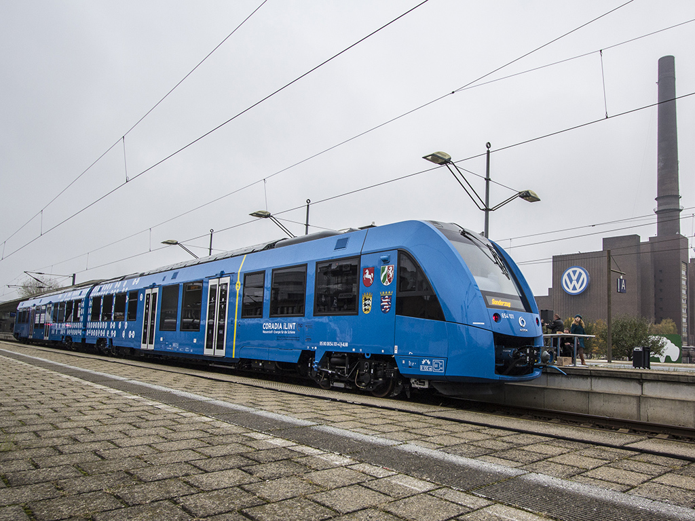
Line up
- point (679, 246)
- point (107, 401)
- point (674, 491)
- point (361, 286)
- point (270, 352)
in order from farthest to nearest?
point (679, 246) > point (270, 352) > point (361, 286) > point (107, 401) > point (674, 491)

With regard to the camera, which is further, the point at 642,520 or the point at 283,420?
the point at 283,420

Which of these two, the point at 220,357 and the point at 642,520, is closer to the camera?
the point at 642,520

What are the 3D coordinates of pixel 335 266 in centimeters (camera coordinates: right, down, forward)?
(-22, 11, 942)

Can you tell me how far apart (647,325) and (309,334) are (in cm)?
5045

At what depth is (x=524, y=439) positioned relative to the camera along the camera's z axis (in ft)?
16.6

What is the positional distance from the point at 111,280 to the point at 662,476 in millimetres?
21343

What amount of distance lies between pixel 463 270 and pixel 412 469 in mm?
4144

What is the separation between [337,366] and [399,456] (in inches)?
204

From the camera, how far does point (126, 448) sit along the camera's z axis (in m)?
4.09

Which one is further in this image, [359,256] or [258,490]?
[359,256]

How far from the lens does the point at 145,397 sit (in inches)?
277

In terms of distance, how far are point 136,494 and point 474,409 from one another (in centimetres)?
586

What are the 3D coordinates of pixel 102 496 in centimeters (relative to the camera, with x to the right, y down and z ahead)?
(-142, 136, 295)

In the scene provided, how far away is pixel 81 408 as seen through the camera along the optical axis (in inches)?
237

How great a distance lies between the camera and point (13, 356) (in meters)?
16.9

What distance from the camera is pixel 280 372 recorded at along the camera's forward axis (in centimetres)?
1138

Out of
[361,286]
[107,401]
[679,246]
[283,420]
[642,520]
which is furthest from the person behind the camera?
[679,246]

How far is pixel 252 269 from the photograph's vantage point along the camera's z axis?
11953mm

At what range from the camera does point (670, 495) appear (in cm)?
333

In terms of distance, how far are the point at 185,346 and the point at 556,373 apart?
9797mm

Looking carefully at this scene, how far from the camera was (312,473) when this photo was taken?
3.52m

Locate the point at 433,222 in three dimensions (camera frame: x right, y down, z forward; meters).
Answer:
(1.39, -0.61, 8.24)
